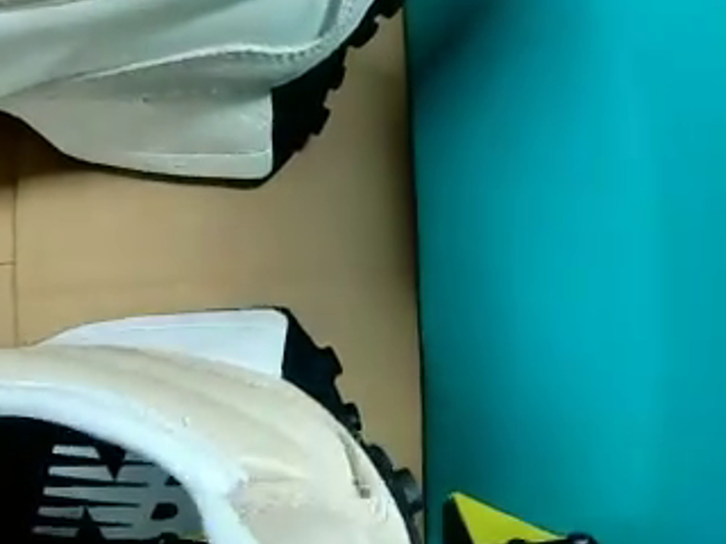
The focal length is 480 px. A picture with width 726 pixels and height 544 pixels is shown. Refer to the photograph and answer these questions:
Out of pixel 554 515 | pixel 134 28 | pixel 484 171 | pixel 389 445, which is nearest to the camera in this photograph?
pixel 134 28

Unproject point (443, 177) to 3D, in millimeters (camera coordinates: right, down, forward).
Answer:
(27, -32, 156)

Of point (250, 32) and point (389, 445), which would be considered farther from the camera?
point (389, 445)

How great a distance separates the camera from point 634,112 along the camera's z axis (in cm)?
8.1

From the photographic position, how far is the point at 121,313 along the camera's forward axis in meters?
0.141

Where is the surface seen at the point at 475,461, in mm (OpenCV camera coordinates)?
(35, 59, 138)

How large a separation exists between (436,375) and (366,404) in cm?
2.7

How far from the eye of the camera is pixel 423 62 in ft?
0.548

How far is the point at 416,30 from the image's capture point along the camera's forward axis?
6.72 inches

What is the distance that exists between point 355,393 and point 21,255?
12.7 centimetres

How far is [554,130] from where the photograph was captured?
0.104 m

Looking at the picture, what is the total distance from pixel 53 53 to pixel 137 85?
2.6 centimetres

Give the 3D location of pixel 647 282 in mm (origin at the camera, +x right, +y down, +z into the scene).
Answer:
(54, 1, 80)

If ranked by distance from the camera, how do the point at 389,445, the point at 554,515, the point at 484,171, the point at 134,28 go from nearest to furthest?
the point at 134,28
the point at 554,515
the point at 484,171
the point at 389,445

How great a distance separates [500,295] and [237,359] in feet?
0.239

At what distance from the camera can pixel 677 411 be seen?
7.2cm

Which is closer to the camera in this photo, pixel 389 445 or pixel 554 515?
pixel 554 515

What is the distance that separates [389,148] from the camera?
0.174 m

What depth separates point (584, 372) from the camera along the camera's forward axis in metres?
0.097

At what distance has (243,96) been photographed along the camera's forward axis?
11.4 centimetres

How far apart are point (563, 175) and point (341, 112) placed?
9.3cm

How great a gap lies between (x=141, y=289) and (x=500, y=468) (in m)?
0.124
